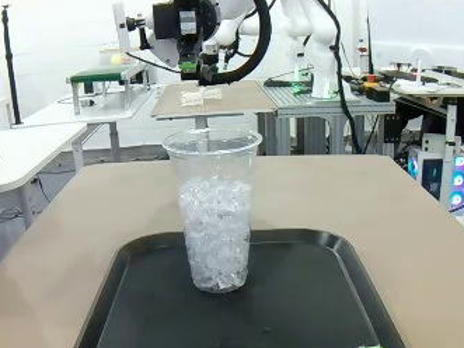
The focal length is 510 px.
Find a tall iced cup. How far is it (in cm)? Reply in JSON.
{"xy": [213, 159], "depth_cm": 42.4}
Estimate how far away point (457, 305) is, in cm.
44.4
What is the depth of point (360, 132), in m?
2.552
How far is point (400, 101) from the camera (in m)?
2.247
